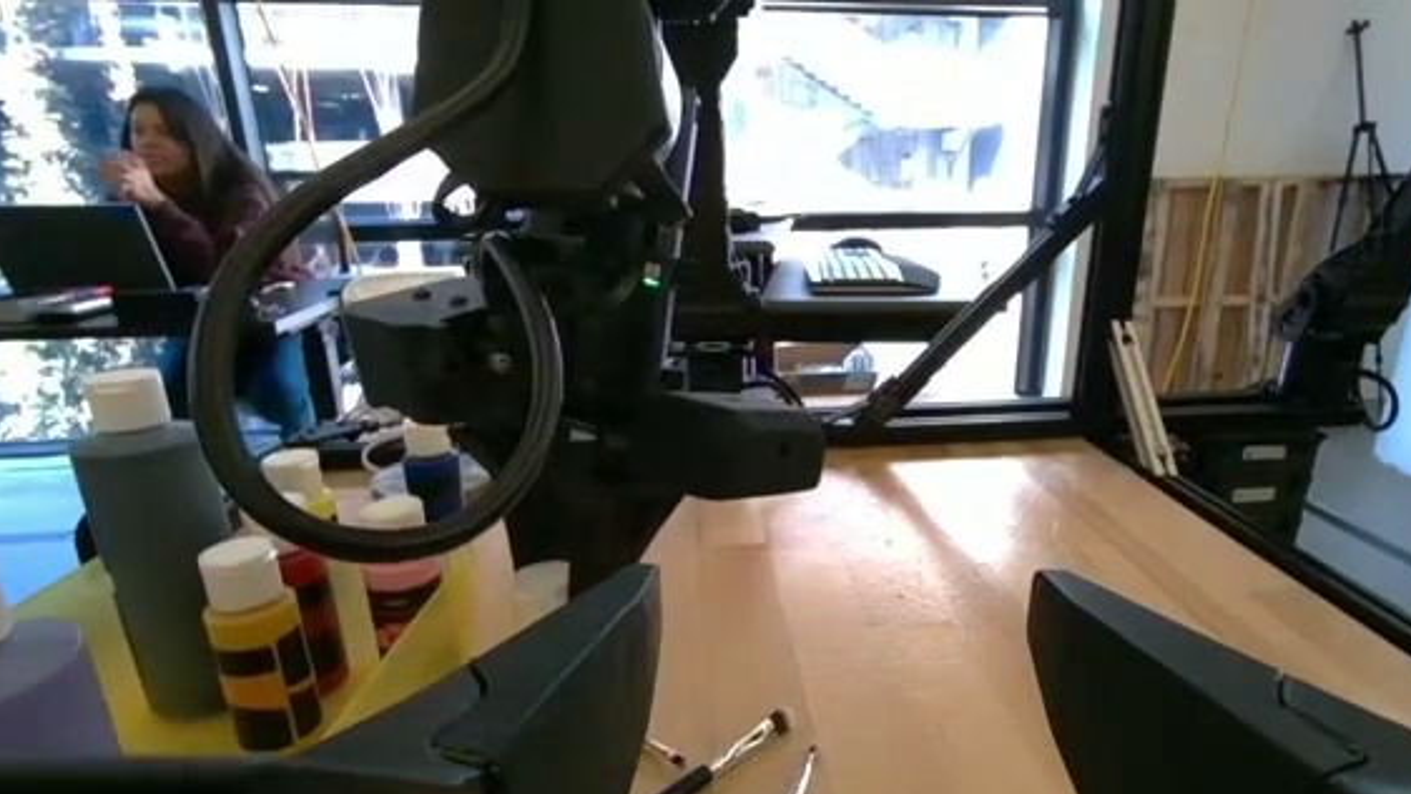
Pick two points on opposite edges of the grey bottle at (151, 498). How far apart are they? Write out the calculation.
Real span ~ 16.3 cm
Endpoints: (110, 372), (220, 709)
Span in the image = sqrt((220 - 110)**2 + (709 - 372)**2) = 354 px
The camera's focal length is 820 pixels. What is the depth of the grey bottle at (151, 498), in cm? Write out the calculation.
Distance = focal length * real span / span in the image = 820 * 16.3 / 354 = 37.8 cm
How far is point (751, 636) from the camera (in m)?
0.457
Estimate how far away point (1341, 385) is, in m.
0.801
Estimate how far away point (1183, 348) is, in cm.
350.9
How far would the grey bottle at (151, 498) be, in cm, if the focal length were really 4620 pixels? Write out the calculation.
Distance = focal length * real span / span in the image = 4620 * 16.3 / 354 = 212.7 cm
